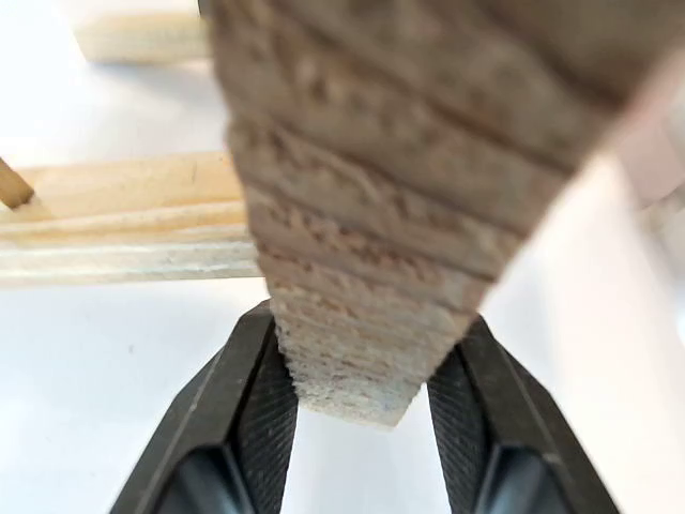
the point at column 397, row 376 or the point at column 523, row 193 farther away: point at column 397, row 376
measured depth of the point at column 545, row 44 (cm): 3
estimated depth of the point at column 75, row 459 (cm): 10
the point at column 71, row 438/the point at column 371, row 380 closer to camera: point at column 371, row 380
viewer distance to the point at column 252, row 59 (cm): 3
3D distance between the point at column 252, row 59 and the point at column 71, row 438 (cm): 13
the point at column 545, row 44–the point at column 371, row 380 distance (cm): 6
